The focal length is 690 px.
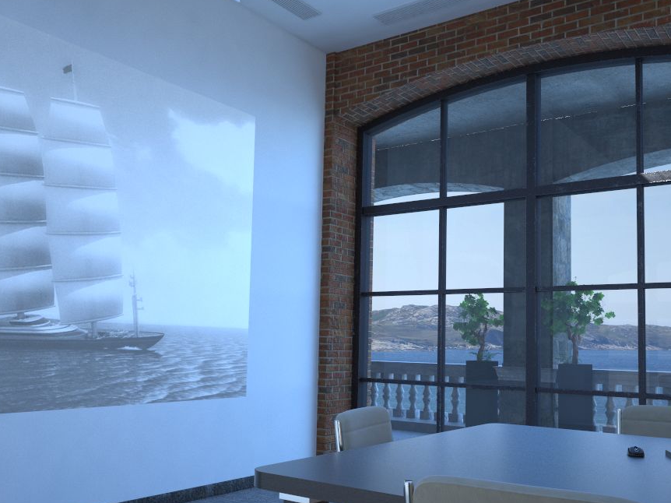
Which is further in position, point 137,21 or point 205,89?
point 205,89

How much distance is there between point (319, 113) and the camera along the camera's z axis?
668 centimetres

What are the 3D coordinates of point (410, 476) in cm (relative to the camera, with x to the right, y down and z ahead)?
(22, 67, 201)

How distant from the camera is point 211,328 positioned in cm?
540

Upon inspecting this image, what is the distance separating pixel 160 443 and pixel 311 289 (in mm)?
2080

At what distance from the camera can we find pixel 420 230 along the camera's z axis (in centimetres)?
649

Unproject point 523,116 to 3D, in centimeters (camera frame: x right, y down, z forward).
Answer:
(163, -117, 600)

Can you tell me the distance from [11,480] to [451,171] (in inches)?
169

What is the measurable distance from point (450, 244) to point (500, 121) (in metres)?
1.17

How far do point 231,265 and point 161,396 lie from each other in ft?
3.98

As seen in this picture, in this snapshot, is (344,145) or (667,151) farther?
(344,145)

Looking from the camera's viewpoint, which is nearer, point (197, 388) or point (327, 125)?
point (197, 388)

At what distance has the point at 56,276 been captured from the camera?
440 cm

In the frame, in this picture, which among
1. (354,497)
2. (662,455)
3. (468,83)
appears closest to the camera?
(354,497)

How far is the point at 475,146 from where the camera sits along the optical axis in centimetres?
625

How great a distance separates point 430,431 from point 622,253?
228 cm

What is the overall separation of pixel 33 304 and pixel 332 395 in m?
2.99

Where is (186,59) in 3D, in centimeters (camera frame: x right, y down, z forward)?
(-114, -146, 539)

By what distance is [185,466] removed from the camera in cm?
510

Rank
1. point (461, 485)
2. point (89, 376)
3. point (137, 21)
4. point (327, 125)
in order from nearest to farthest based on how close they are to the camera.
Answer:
point (461, 485), point (89, 376), point (137, 21), point (327, 125)

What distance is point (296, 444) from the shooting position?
6.10 metres

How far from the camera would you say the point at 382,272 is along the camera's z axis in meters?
6.69

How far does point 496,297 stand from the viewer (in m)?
5.94
